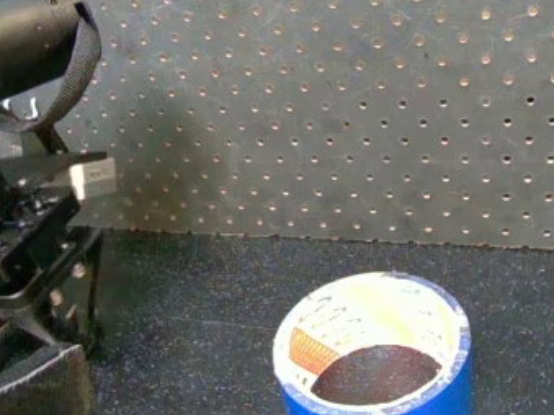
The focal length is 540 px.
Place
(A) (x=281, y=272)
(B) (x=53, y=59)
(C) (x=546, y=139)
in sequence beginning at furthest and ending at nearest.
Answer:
(A) (x=281, y=272), (C) (x=546, y=139), (B) (x=53, y=59)

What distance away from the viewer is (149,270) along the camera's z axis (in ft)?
1.31

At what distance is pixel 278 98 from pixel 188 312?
15.5 centimetres

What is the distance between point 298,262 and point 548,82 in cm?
19.7

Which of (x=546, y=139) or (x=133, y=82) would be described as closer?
(x=546, y=139)

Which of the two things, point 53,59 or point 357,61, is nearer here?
point 53,59

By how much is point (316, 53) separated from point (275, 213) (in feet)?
0.44

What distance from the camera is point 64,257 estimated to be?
303 millimetres

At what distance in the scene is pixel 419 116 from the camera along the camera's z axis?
334 mm

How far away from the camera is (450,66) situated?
309mm

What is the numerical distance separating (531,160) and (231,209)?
23.2 cm

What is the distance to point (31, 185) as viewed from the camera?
0.30m

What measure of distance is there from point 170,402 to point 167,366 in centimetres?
2.7

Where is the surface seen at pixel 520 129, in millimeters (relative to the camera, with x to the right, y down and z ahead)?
(149, -47, 310)

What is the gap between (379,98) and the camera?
0.34 m

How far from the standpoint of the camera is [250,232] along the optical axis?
1.422 ft

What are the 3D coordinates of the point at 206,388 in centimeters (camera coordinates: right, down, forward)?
(-3.7, 9.7, 29.7)

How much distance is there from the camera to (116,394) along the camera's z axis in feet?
1.01

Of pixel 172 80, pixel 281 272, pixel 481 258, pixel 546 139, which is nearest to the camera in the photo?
pixel 546 139

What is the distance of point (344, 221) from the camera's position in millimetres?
397

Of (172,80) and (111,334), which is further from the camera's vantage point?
(172,80)

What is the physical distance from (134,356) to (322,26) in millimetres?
231

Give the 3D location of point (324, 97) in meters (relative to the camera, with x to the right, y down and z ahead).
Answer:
(0.033, -0.075, 0.358)
